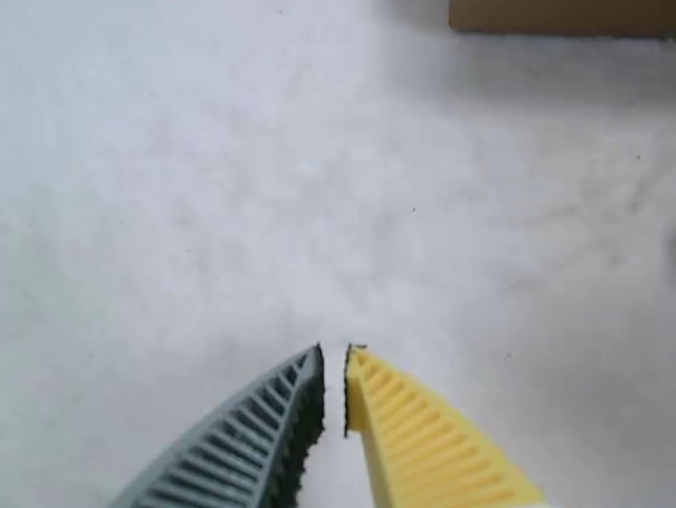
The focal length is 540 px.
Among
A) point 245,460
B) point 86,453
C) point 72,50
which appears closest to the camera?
point 245,460

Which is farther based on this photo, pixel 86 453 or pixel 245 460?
pixel 86 453

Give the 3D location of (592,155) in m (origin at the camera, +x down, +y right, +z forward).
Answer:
(-0.031, 0.082, 0.172)

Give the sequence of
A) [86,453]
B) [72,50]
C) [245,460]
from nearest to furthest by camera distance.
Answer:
[245,460] < [86,453] < [72,50]

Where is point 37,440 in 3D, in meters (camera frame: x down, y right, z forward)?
(0.055, -0.088, 0.162)

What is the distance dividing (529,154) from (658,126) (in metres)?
0.042

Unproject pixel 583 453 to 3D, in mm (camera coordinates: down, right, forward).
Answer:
(54, 66, 144)

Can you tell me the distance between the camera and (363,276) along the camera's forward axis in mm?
167

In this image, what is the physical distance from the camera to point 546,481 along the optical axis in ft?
0.468

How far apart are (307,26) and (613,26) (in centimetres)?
10.6

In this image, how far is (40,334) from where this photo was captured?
17.3 cm

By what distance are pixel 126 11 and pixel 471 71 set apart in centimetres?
13.4

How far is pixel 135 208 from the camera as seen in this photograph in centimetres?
18.4

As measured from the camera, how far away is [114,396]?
0.164 metres

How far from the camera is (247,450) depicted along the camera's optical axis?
93 mm

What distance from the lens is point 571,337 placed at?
0.505 feet

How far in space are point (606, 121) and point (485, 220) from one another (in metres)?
0.053

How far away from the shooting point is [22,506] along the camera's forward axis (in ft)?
0.512

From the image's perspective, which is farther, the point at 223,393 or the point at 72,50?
the point at 72,50

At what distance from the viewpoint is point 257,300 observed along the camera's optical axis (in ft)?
0.553

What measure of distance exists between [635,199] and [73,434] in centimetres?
18.4

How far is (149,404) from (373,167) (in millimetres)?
101
